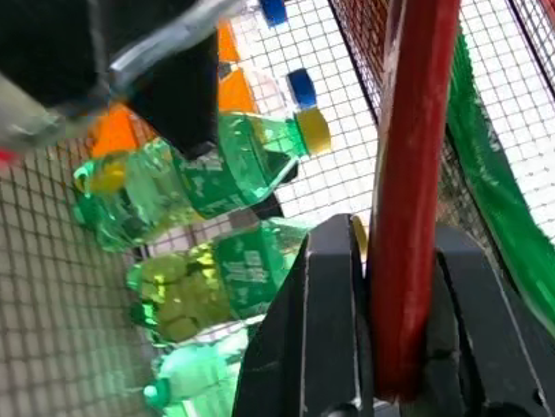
The nearer to the camera, of the point at (114,146) and the point at (428,32), is the point at (428,32).
The z-distance from the camera to the point at (481,289) is 0.072 meters.
In camera coordinates, the point at (148,356) has a depth of 0.363 meters.
The range from the camera to the point at (118,178) is 0.331 meters.
